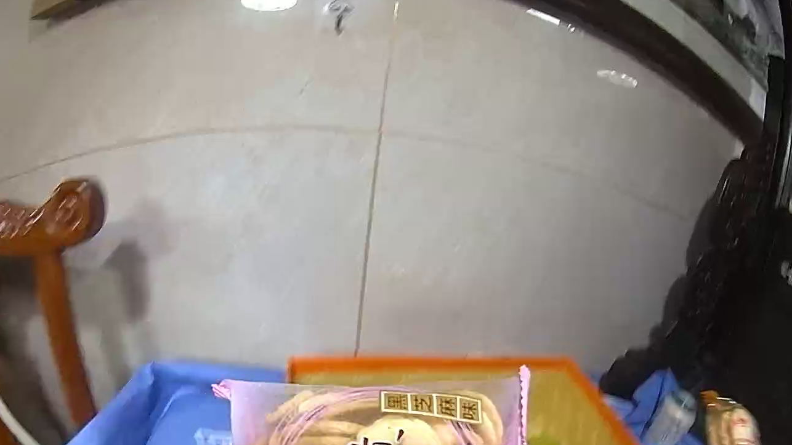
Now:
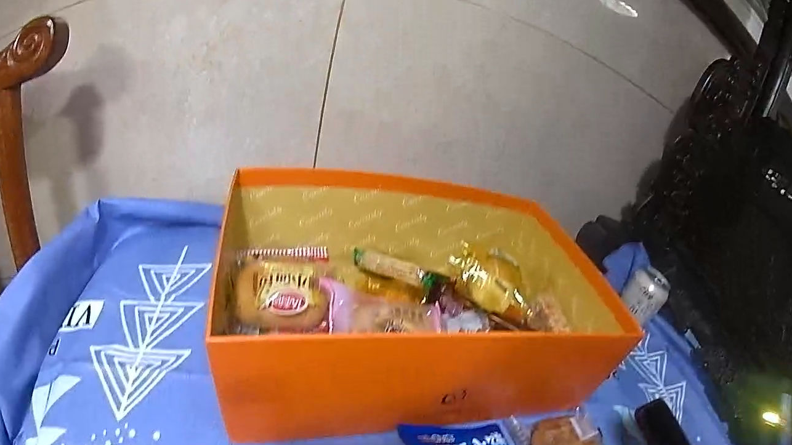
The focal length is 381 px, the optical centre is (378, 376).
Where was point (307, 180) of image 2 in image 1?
[356, 366]
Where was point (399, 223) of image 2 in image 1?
hidden
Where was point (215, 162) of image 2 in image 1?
[263, 321]
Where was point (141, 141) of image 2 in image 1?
[187, 299]
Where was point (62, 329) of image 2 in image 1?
out of view
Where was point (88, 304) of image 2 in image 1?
out of view
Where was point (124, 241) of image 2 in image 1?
[177, 400]
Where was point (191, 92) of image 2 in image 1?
[234, 255]
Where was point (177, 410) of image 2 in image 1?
out of view
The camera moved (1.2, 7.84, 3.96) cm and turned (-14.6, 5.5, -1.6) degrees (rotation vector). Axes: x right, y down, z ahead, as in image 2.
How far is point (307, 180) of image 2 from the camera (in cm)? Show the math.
In image 1: (356, 366)
Lens distortion: too large to triangulate
Depth by eye ≈ 32.1 cm
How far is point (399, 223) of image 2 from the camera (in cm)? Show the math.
In image 1: hidden, so can't triangulate
Depth by eye ≈ 38.5 cm
